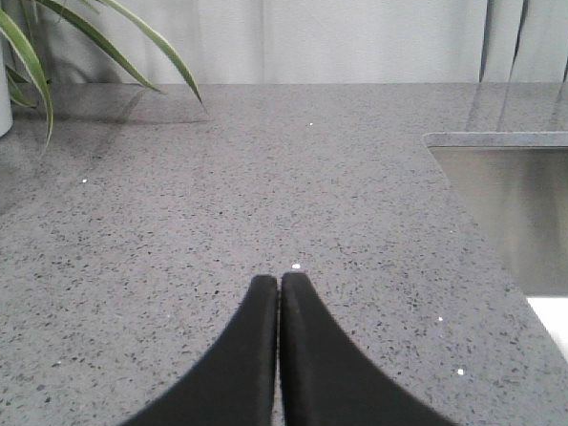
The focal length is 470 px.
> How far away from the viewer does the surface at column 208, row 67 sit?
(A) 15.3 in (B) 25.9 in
B
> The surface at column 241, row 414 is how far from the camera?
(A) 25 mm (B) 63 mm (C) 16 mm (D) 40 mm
B
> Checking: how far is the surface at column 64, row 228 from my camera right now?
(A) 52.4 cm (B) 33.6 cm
B
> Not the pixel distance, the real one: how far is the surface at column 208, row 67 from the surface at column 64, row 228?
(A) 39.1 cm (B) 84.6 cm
A
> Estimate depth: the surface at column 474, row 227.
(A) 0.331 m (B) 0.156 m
A
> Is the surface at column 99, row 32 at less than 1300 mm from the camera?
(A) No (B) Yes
B
